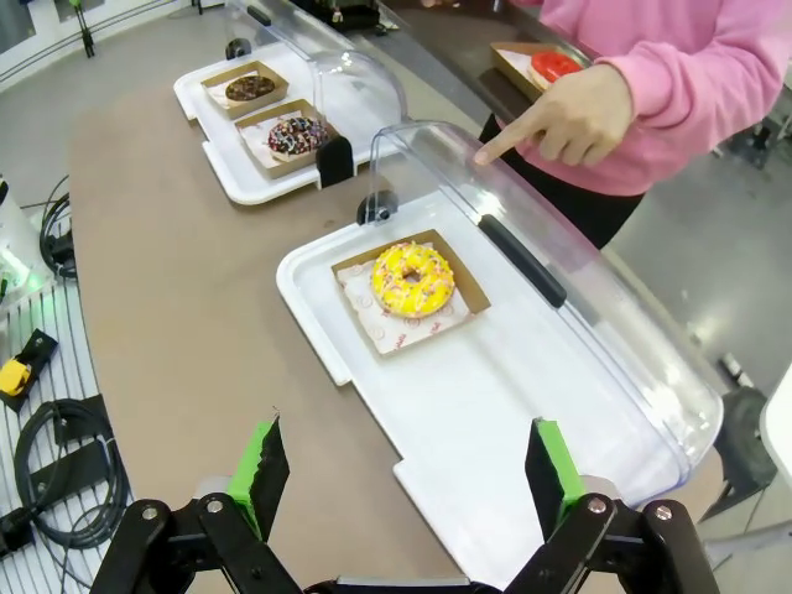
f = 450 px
How wide should I open the fingers to get around the yellow donut at (411, 275)? Give it in mm. -> 94 mm
How far from the camera would you say the white paper liner at (389, 331) is? Give it in mm. -> 504 mm
Give me the depth of the brown cardboard box at (472, 293). Give it in mm. -> 516 mm
